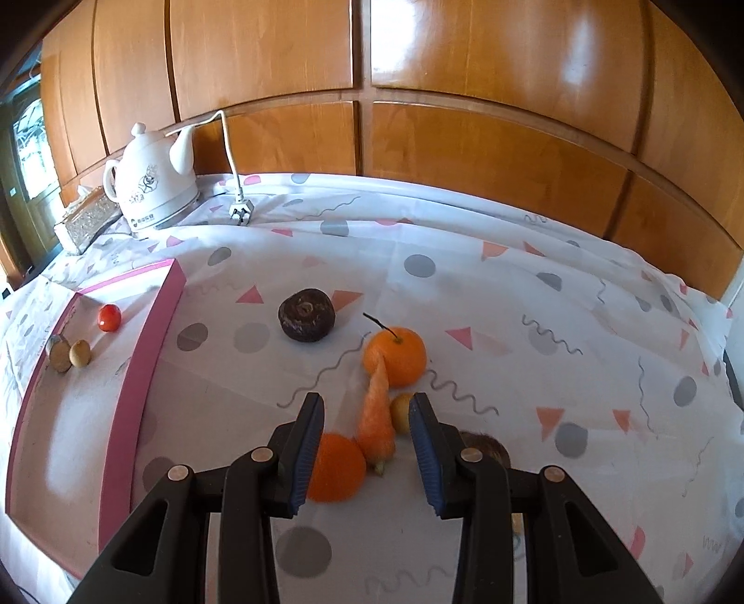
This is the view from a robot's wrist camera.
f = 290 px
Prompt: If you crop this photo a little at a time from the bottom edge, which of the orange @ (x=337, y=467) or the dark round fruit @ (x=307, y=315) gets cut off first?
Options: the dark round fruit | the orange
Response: the orange

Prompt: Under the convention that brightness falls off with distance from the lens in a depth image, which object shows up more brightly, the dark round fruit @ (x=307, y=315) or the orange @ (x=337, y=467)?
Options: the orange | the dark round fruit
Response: the orange

